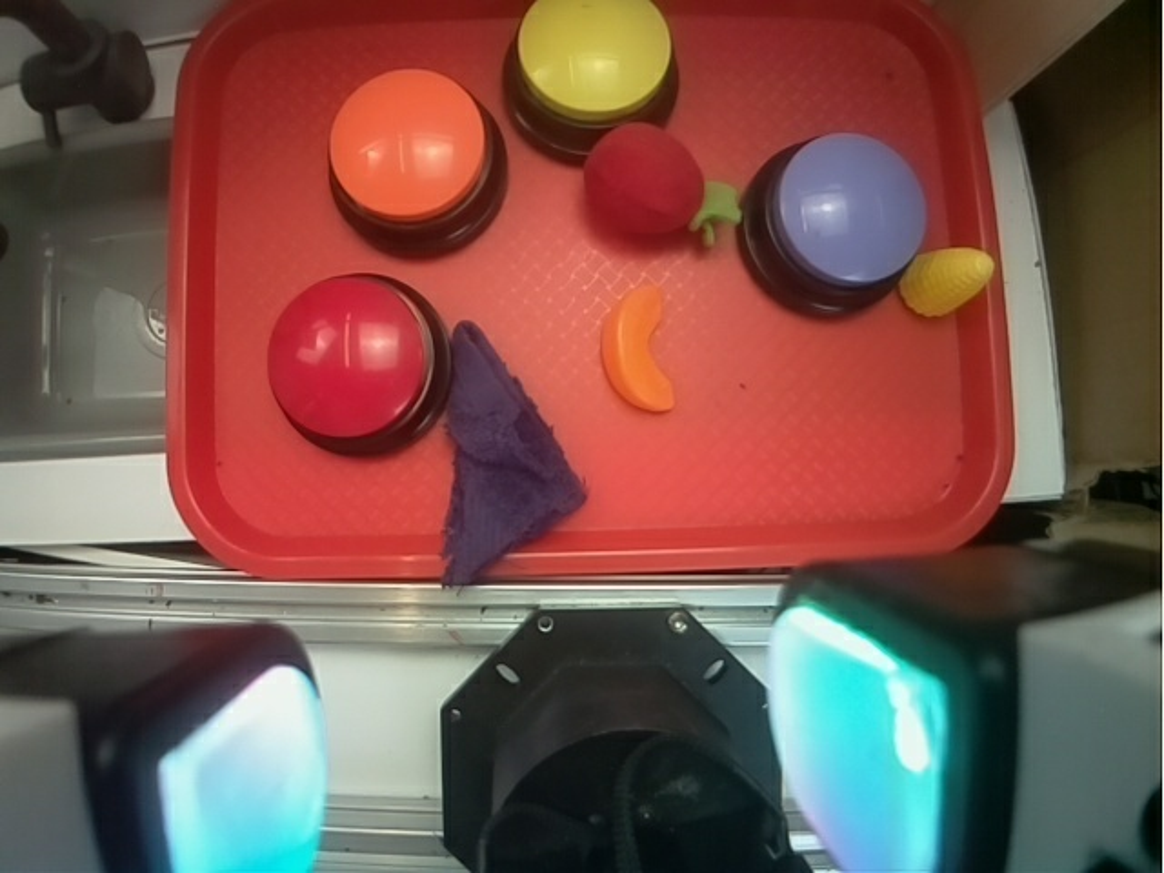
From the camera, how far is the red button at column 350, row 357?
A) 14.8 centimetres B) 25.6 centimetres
B)
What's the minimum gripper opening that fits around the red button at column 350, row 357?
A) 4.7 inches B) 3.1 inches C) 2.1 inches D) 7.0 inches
B)
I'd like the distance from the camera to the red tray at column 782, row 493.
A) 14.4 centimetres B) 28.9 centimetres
B)
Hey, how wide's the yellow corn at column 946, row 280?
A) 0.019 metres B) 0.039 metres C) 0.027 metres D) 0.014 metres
B)
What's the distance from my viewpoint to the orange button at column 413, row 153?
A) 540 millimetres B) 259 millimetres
B)
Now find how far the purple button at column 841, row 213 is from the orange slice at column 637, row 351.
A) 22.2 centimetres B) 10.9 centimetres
B)
